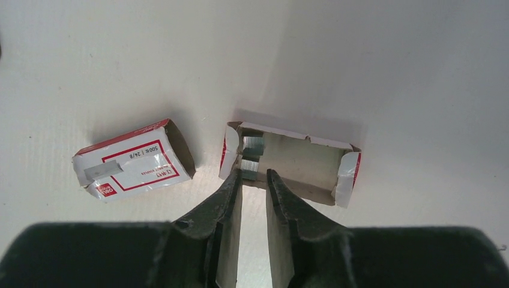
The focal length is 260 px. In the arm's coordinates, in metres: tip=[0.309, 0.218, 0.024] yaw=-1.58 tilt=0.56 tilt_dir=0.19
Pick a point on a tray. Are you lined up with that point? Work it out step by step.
Tray: at (300, 165)
Spot straight below the gripper: (256, 164)
Error right in the image ≈ 0.028 m
Error up in the image ≈ 0.000 m
Image right, in the arm's axes = (cos(yaw), sin(yaw)) = (cos(-1.58), sin(-1.58)) = (-0.009, -1.000)
Image up, in the arm's axes = (-sin(yaw), cos(yaw)) = (1.000, -0.009)
Move = error right · image right + error up · image up = 0.028 · (-0.009, -1.000) + 0.000 · (1.000, -0.009) = (0.000, -0.028) m
Goal = tip + move = (0.309, 0.218) + (0.000, -0.028) = (0.309, 0.190) m
Distance to move = √(0.000² + (-0.028)²) = 0.028 m
Lined up (within 0.02 m)? 0.028 ≥ 0.02, so no
